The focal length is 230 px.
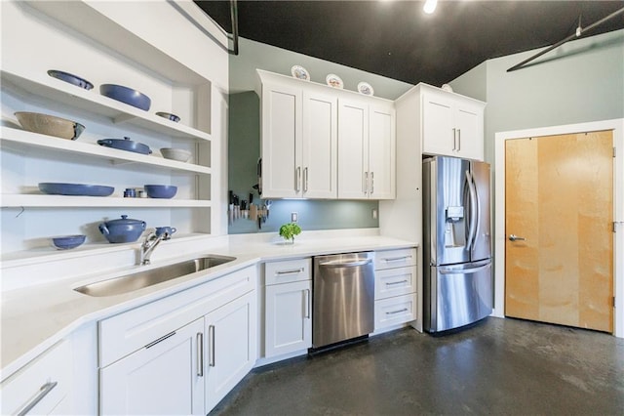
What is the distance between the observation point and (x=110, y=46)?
1.61 meters

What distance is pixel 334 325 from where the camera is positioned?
2.04 m

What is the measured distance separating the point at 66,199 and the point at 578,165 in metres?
4.36

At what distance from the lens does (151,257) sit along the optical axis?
166 cm

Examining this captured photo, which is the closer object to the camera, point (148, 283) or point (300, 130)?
point (148, 283)

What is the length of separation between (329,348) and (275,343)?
1.86 feet

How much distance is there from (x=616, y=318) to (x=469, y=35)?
323 centimetres

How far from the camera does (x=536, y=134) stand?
2.60m

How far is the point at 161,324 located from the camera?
1.12 meters

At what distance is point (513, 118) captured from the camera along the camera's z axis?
107 inches

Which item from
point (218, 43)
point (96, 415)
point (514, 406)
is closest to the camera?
point (96, 415)

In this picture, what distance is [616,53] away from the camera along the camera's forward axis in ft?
7.61

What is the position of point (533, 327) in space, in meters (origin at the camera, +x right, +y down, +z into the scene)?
(2.42, 1.30, 2.51)

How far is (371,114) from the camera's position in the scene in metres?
2.58

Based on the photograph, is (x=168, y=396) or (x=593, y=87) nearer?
(x=168, y=396)

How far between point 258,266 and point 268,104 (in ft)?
4.67

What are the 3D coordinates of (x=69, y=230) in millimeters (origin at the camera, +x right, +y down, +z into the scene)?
(-1519, 144, 1442)

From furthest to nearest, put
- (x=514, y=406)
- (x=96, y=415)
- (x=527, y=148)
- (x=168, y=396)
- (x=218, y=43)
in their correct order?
(x=527, y=148), (x=218, y=43), (x=514, y=406), (x=168, y=396), (x=96, y=415)

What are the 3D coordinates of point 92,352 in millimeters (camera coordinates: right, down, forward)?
(-846, 553, 885)

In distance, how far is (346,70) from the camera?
9.37ft

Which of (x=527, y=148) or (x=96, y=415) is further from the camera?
(x=527, y=148)

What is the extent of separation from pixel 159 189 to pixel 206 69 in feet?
3.89

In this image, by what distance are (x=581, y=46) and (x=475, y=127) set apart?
124 centimetres
